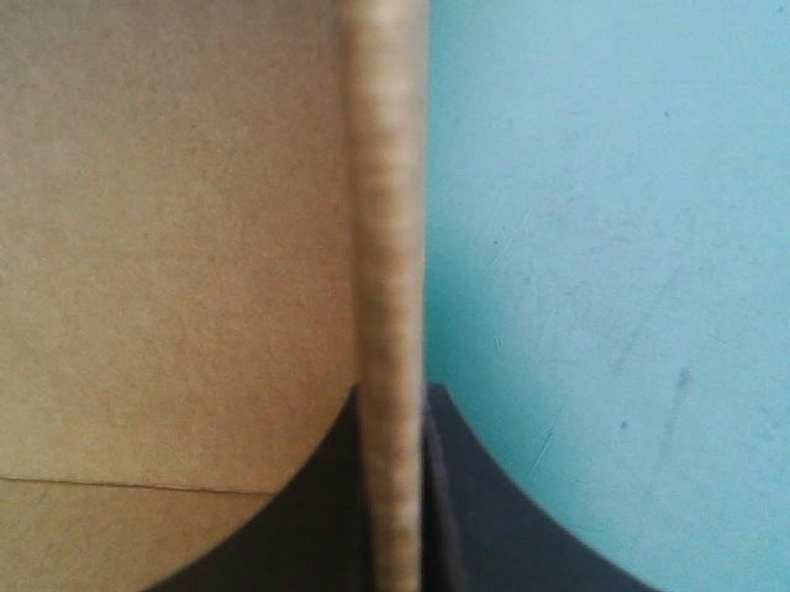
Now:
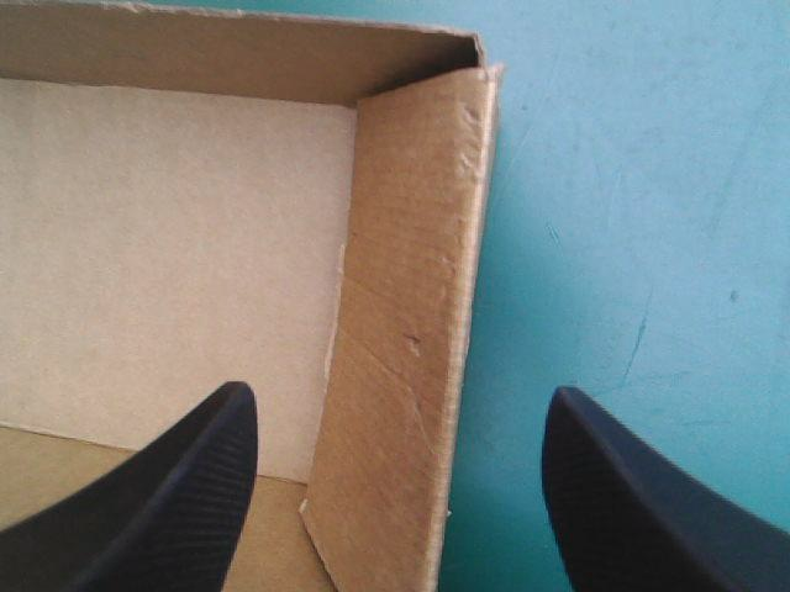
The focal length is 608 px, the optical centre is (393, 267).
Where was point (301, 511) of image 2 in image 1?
hidden
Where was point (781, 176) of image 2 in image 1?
[676, 340]
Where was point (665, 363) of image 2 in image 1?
[563, 468]
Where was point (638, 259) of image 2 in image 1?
[557, 378]
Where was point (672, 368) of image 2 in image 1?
[567, 473]
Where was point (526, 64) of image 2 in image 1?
[502, 211]
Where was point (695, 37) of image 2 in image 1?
[628, 222]
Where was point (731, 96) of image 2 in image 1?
[647, 271]
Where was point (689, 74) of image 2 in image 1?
[619, 248]
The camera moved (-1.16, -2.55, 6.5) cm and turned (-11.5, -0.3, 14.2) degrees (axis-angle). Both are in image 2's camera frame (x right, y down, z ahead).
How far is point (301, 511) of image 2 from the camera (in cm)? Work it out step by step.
Same point in image 1: hidden, so can't triangulate
Depth by eye ≈ 26.5 cm
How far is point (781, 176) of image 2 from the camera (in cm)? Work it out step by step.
Same point in image 1: (676, 340)
Lens distortion: small
Corrected for the turn = (676, 340) rotated by (11.5, 0.3, -14.2) degrees = (676, 146)
Shift in x = 676 − 781 = -105 px
Pixels from centre = 676 − 393 = 283 px
Depth = (focal length × move right − pixels from centre × move ahead) / shift = (608 × (-1.16) − 283 × 6.5) / (-105) = (-705.28 − 1839.5) / (-105) = -2544.78 / (-105) = 24.2 cm
